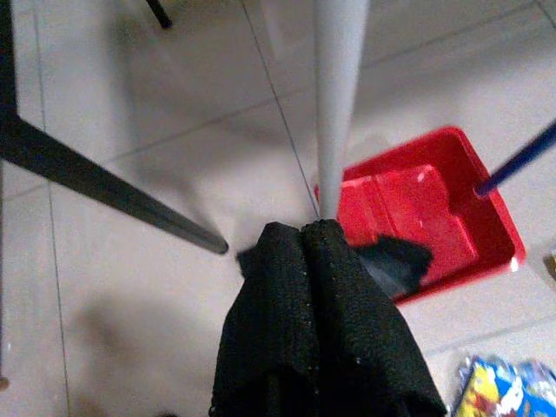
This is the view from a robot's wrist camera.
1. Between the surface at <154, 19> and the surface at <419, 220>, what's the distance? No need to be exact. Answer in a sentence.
Going straight from the surface at <154, 19> to the surface at <419, 220> covers 757 mm.
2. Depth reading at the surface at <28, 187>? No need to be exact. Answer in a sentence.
As far as I can tell, the surface at <28, 187> is 783 mm from the camera.
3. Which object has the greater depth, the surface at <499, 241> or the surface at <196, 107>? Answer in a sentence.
Checking the surface at <499, 241> against the surface at <196, 107>, the farther from the camera turns out to be the surface at <196, 107>.
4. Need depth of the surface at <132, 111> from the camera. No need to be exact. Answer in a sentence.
The camera is separated from the surface at <132, 111> by 788 mm.
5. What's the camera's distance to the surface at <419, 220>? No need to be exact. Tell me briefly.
The surface at <419, 220> is at a depth of 625 mm.
